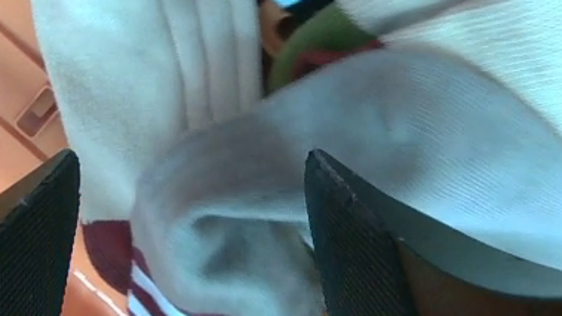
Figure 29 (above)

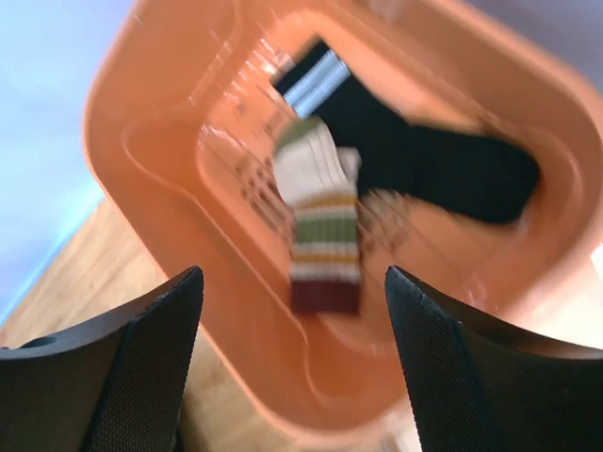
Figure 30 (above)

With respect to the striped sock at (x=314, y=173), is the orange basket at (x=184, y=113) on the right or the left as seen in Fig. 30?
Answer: left
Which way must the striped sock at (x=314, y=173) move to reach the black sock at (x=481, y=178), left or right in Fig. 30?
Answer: right
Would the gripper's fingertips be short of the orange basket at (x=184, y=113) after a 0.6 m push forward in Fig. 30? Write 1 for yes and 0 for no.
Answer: 0
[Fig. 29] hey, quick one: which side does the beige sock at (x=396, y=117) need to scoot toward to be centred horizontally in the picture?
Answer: left
